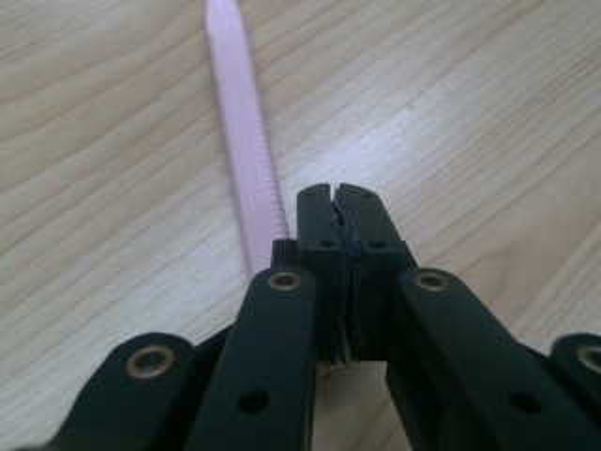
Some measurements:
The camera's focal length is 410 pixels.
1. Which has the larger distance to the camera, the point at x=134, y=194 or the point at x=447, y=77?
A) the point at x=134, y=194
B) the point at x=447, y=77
B)
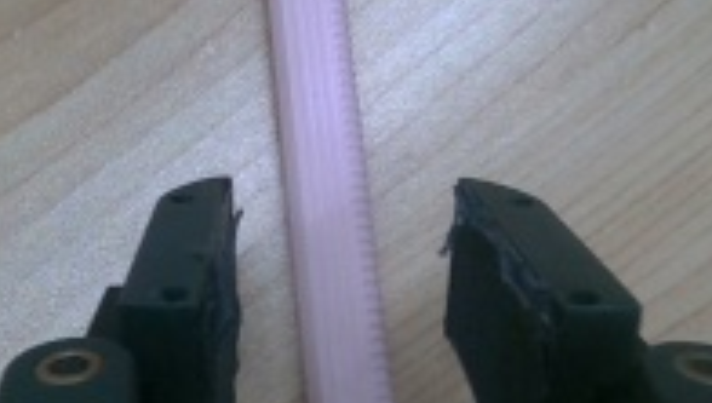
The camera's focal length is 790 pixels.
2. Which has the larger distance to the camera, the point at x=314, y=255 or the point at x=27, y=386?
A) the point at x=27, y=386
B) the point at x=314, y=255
B)
